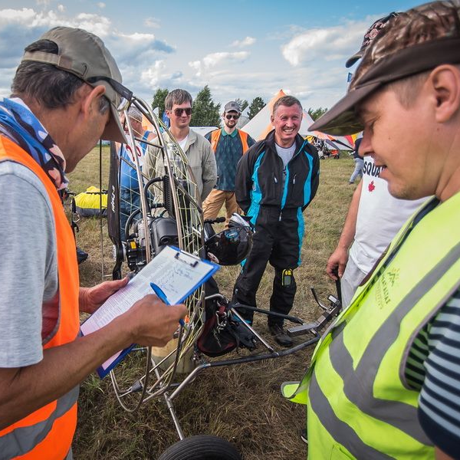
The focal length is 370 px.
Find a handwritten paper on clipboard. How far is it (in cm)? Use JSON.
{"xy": [165, 277], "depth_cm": 69.5}
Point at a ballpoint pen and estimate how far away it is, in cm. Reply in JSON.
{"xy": [164, 299], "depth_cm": 62.9}
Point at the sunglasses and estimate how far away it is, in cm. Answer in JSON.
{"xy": [116, 88], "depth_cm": 68.6}
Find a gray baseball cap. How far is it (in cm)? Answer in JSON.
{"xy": [88, 70], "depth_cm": 62.4}
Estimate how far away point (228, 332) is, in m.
1.279
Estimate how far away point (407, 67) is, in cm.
48.0
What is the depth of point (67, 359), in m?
0.527
